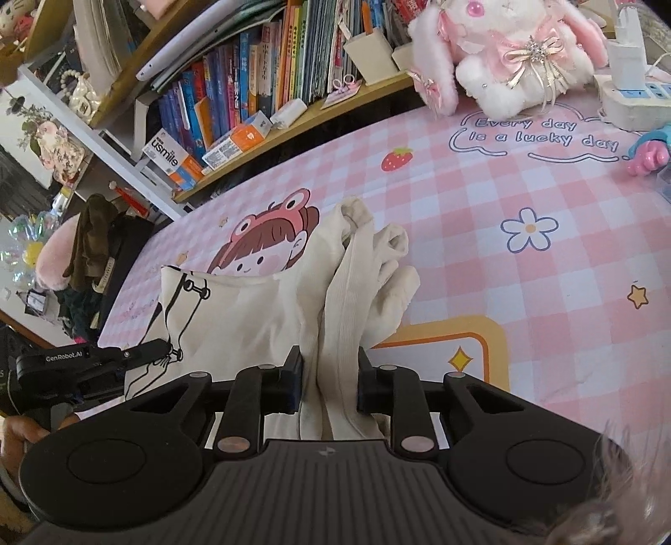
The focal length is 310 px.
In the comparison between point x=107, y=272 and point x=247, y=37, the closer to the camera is point x=247, y=37.
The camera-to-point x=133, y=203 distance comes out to 29 inches.
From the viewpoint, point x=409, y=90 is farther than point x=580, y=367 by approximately 10 inches.
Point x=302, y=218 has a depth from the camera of 14 inches.
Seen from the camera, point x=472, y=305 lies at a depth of 7 inches.
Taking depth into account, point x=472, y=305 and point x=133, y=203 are 34 inches apart.
